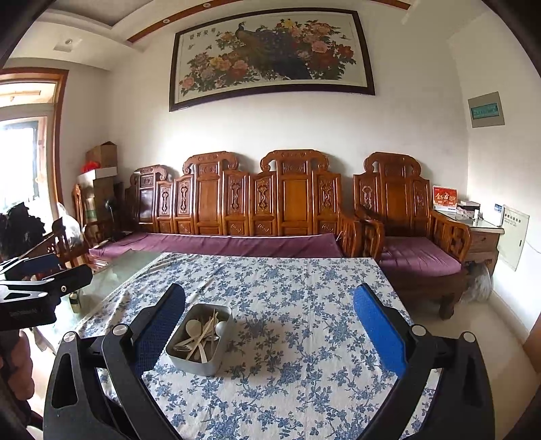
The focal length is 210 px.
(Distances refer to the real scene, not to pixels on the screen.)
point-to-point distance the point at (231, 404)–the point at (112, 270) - 89cm
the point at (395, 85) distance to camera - 119cm
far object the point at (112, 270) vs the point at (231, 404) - the point at (112, 270)
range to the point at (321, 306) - 59cm
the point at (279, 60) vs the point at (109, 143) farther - the point at (109, 143)
